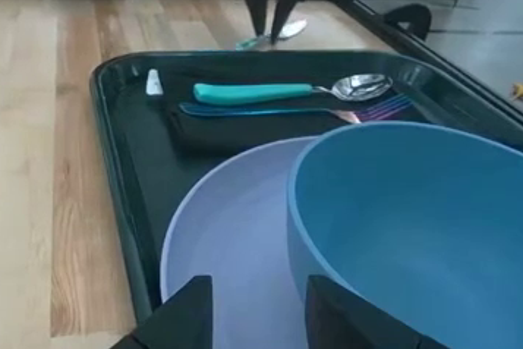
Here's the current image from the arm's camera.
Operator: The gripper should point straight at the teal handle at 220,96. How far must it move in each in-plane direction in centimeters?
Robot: left: 0.6 centimeters, then up: 0.3 centimeters
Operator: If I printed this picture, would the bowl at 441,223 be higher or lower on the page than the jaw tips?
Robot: higher
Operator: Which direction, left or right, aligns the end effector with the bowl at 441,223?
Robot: right
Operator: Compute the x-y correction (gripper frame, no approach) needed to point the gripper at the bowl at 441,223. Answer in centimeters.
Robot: right: 12.3 centimeters, then down: 5.0 centimeters
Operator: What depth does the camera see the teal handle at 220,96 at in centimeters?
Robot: approximately 41.4 centimeters
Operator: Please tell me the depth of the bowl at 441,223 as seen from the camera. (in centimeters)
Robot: approximately 28.0 centimeters
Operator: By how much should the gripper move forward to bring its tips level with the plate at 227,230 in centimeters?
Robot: approximately 17.1 centimeters
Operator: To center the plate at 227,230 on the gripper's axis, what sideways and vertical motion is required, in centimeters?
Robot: left: 0.3 centimeters, then down: 5.8 centimeters
